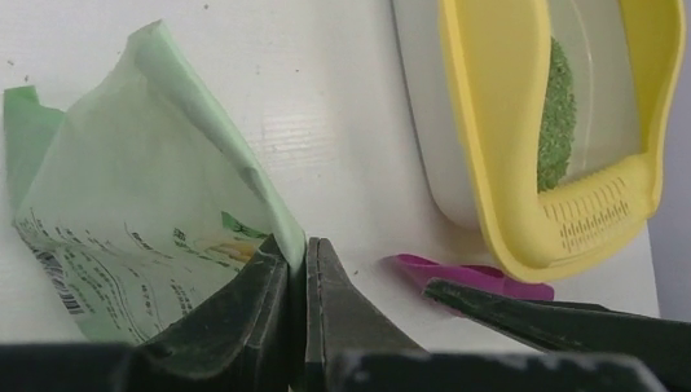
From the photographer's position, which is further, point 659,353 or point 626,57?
point 626,57

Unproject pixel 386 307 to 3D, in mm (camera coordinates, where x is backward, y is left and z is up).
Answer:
(-482, -34, -94)

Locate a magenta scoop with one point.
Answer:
[474, 277]

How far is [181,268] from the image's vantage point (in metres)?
0.19

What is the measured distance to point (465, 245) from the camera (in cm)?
54.2

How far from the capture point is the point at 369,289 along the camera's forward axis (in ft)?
1.55

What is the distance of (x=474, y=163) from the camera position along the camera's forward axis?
0.44 meters

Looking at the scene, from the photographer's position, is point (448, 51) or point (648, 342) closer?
point (648, 342)

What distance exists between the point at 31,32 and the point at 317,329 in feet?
1.09

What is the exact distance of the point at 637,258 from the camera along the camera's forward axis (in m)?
0.74

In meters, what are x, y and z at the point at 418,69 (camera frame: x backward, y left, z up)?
(-0.483, -0.063, 0.109)

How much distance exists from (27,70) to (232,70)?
0.448 ft

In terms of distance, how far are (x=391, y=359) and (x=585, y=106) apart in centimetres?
66.6

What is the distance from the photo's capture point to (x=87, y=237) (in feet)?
0.79

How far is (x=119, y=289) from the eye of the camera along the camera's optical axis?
24.9 centimetres

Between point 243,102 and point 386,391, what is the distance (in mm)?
397

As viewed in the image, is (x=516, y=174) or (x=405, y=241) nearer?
(x=516, y=174)

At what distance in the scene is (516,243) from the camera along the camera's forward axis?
449mm
